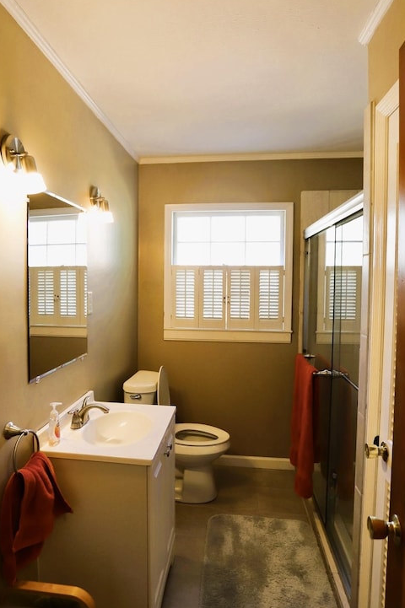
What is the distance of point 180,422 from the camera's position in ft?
10.4

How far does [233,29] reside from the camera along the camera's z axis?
1496mm

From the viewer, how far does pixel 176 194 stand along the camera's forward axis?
307 centimetres

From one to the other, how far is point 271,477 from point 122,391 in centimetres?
137

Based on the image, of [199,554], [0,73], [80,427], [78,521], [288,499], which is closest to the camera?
[0,73]

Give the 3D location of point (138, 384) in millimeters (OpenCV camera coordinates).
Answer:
(-438, 550, 2561)

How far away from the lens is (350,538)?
6.35ft

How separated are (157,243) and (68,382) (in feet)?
5.14

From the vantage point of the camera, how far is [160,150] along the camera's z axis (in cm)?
288

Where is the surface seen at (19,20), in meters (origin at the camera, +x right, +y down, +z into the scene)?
(-0.67, -1.05, 1.34)

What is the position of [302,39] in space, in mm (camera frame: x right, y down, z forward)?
(410, -1097, 1579)

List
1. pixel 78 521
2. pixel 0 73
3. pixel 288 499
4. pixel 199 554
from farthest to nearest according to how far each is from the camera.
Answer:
pixel 288 499, pixel 199 554, pixel 78 521, pixel 0 73

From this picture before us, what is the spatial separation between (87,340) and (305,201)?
1977 mm

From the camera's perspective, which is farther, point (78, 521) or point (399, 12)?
point (78, 521)

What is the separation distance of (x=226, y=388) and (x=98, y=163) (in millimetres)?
1951

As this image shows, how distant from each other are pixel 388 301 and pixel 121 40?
1.48m

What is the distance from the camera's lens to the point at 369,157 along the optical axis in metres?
1.48

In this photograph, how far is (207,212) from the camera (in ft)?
10.1

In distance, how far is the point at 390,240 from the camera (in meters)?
1.36

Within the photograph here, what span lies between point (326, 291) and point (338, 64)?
48.6 inches

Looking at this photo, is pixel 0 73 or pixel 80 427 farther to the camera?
pixel 80 427

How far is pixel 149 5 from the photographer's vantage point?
134 cm

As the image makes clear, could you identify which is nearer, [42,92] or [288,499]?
[42,92]
